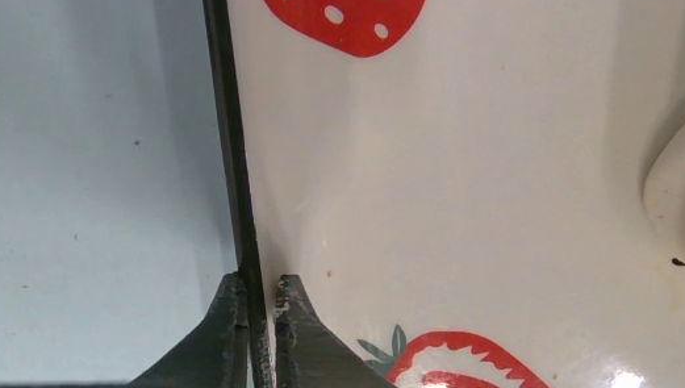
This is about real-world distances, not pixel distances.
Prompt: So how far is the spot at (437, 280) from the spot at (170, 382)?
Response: around 10.1 cm

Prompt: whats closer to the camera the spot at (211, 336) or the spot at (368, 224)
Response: the spot at (211, 336)

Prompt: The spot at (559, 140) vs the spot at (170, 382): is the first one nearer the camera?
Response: no

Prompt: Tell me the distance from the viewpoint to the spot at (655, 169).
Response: around 16.0 cm

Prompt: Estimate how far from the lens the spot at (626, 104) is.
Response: around 15.4 cm

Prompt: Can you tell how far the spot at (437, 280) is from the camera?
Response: around 16.4 cm

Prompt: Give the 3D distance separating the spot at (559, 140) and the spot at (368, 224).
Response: around 5.4 cm

